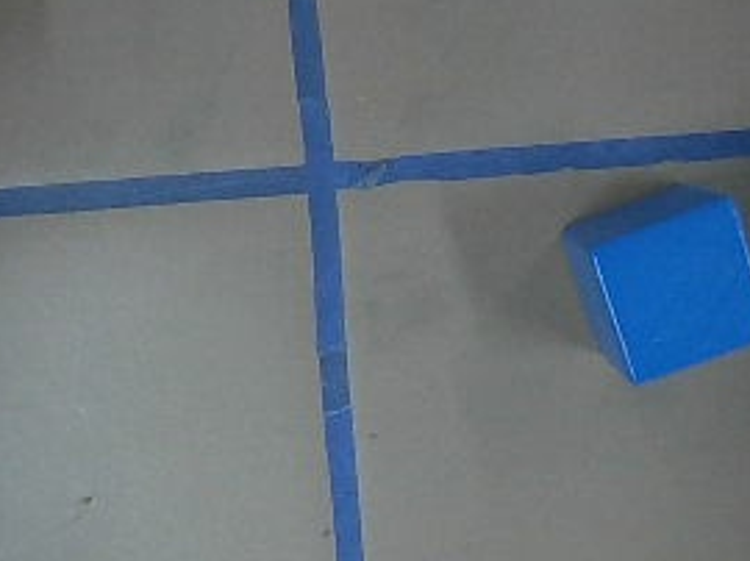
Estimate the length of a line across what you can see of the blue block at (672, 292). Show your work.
Actual span ≈ 5.7 cm
Edges: (642, 201), (695, 362)
Span in the image = √((695 - 642)² + (362 - 201)²) = 169 px
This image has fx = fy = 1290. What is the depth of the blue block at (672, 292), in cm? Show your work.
Depth = focal length · actual span / span in the image = 1290 · 5.7 / 169 = 43.5 cm
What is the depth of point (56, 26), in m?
0.433
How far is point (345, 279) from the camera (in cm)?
45.9
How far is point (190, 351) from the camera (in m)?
0.462
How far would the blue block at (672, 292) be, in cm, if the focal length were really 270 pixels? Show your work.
Depth = focal length · actual span / span in the image = 270 · 5.7 / 169 = 9.1 cm
